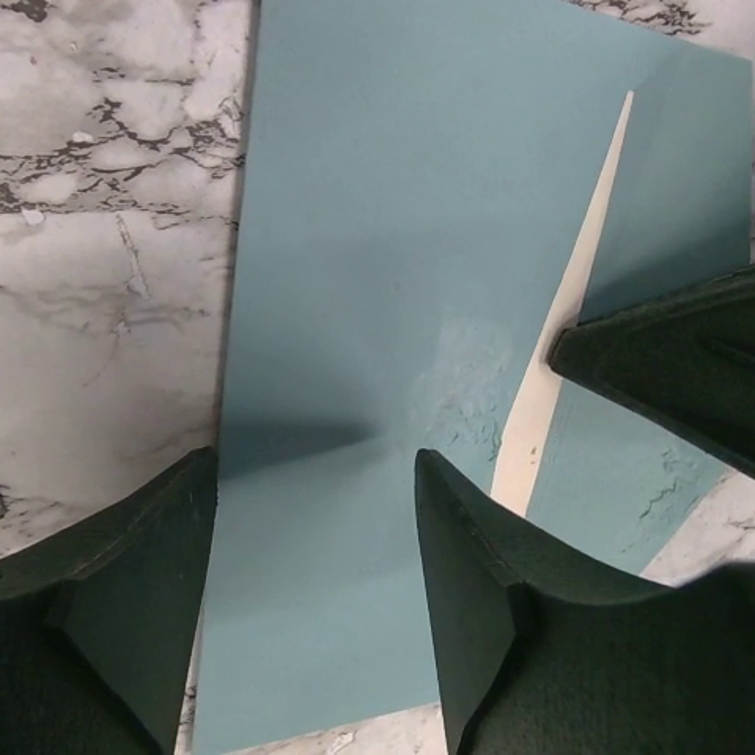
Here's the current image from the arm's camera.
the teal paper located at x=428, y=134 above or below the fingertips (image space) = above
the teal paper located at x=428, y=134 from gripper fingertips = 8 cm
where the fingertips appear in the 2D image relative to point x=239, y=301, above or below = below
